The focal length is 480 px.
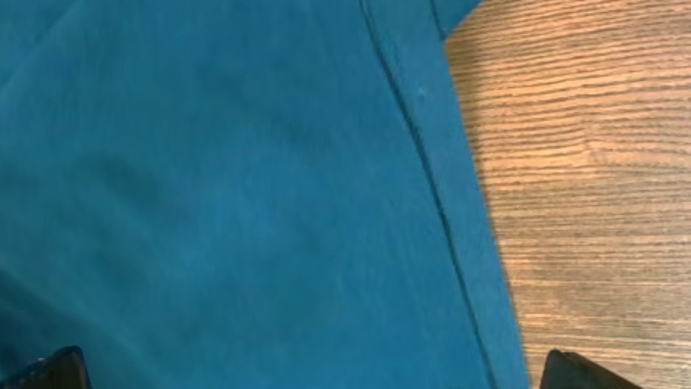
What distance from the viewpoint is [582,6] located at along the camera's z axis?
7.06 inches

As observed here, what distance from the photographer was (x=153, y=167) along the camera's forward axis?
0.234 meters

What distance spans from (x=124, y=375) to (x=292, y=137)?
16.8 centimetres

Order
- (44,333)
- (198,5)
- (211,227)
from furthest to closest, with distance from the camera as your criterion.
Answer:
(44,333) → (211,227) → (198,5)

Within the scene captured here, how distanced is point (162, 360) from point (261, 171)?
0.121 metres

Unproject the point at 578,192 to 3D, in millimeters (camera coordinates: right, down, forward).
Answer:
(90, -1, 189)

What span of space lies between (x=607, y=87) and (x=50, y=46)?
0.852 ft

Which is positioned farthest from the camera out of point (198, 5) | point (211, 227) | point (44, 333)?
point (44, 333)

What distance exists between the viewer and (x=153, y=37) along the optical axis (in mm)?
221

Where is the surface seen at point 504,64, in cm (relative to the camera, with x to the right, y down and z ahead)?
(6.2, -5.1, 18.9)

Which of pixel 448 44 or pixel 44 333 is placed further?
pixel 44 333

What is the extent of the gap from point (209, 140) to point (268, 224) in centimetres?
4.9

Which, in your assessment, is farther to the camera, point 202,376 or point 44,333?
point 44,333

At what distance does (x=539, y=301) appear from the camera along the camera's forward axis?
0.651 ft

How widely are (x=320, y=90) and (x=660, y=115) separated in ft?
0.428

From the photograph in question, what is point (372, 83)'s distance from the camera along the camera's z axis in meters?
0.202

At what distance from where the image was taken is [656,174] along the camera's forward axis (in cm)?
18.1

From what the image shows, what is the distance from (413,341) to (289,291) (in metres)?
0.062

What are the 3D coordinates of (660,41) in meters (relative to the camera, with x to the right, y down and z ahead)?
(0.113, -0.055, 0.175)

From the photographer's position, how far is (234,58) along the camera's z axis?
0.214 metres

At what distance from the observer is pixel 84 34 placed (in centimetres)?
23.2

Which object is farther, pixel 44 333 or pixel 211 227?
pixel 44 333

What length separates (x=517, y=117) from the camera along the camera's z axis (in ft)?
0.625
